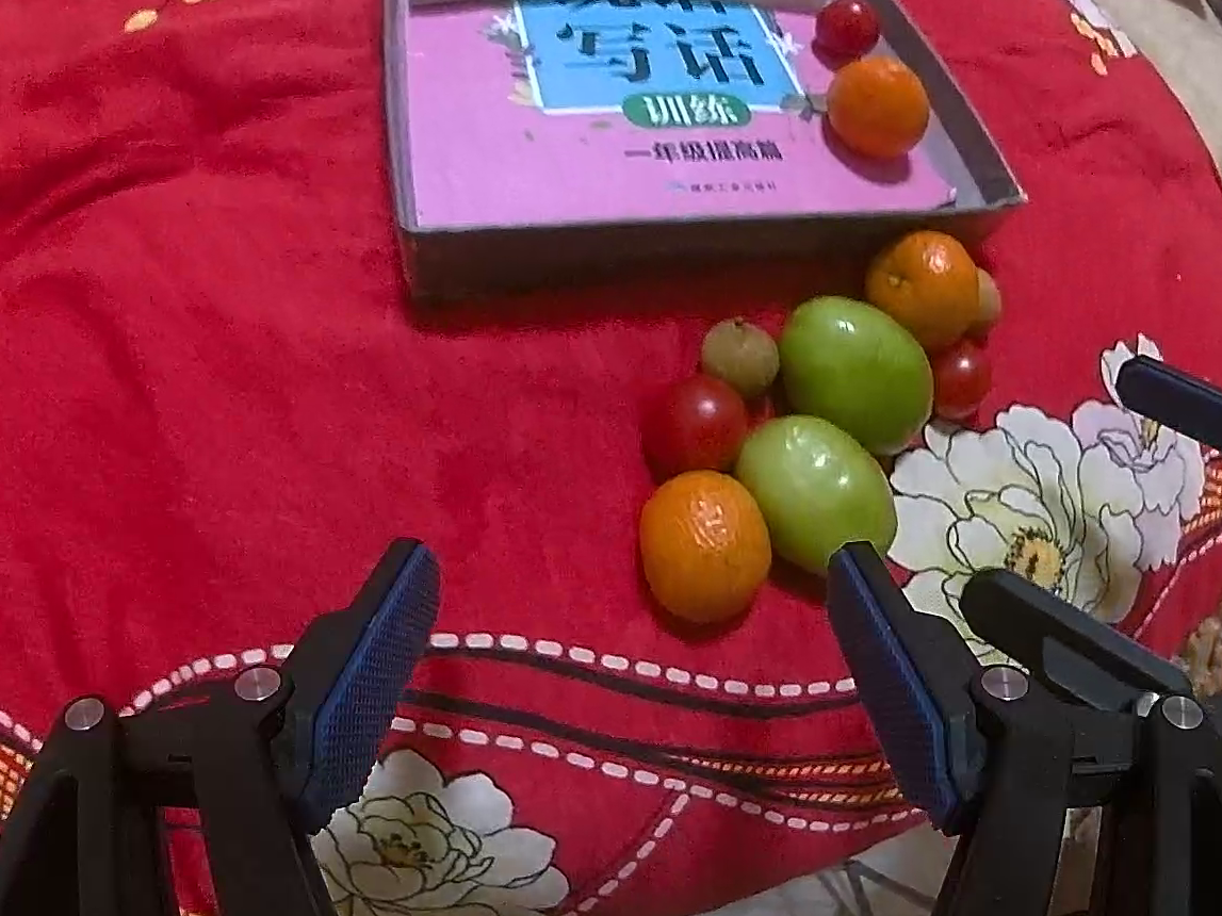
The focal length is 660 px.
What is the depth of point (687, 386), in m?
0.18
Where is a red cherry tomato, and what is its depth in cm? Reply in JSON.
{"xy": [696, 420], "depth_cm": 17.4}
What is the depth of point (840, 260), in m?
0.22
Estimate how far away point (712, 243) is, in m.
0.19
